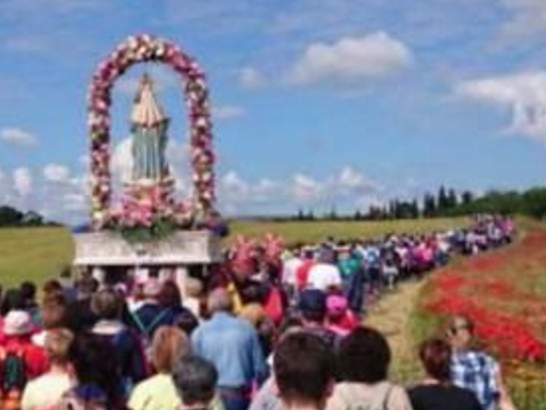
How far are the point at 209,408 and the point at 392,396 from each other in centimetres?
110

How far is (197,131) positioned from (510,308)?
754 centimetres

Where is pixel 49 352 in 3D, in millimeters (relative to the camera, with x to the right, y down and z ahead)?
(-1391, 922, 6226)

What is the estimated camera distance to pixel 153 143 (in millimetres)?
22135

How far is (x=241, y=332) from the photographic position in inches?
321

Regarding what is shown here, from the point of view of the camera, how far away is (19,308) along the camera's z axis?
10.1 m

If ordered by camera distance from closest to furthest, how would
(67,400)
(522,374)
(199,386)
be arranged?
(67,400) → (199,386) → (522,374)

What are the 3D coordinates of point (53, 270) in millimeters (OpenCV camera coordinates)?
(-10595, 3165, 48268)

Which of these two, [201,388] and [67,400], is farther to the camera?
[201,388]

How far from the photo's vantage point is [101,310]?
8486 mm

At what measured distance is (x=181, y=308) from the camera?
1006cm

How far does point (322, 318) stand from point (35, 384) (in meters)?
3.43

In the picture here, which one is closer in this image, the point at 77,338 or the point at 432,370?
the point at 77,338

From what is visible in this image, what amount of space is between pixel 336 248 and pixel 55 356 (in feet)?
73.3

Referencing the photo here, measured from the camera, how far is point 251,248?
917 inches

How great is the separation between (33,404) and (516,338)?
10.3m

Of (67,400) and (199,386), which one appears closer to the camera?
(67,400)

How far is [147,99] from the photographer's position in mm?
22375

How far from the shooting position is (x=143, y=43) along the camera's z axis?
22.6 metres

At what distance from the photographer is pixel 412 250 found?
41.0 meters

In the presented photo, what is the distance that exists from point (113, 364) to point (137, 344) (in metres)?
3.47

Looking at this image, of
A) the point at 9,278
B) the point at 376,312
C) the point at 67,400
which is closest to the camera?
the point at 67,400

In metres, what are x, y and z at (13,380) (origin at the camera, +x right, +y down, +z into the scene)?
(-1.92, 1.30, 7.37)
